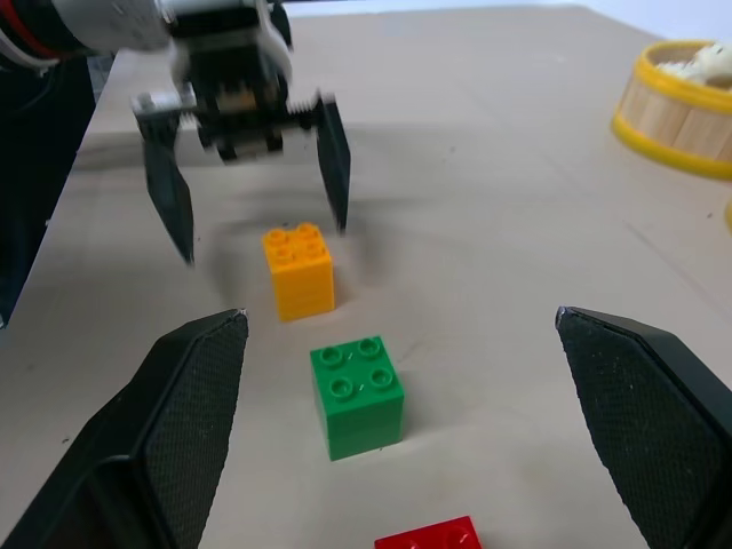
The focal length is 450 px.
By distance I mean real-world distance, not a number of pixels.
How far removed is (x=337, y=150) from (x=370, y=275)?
0.074m

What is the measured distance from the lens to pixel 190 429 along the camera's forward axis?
0.069m

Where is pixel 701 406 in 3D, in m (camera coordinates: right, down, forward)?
(0.047, 0.018, 0.061)

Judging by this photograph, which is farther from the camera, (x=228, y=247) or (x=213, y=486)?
(x=228, y=247)

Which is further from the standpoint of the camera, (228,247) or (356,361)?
(228,247)

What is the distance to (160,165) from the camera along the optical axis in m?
0.221

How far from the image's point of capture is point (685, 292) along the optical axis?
26.1cm

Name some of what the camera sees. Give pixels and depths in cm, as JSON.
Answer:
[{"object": "green cube", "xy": [356, 396], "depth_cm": 16.8}]

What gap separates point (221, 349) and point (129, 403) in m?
0.023

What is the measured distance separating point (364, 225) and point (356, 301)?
0.067 m

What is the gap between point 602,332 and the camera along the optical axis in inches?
3.30

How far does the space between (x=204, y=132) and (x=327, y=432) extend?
0.166 m

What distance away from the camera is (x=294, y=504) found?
16.7 centimetres

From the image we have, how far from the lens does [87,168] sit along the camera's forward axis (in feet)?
1.153

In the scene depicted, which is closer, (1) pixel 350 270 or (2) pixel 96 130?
(1) pixel 350 270

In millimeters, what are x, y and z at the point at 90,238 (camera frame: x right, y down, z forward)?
(-173, -23, 288)

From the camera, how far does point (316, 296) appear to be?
23.4 centimetres

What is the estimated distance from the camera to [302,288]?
0.747 feet
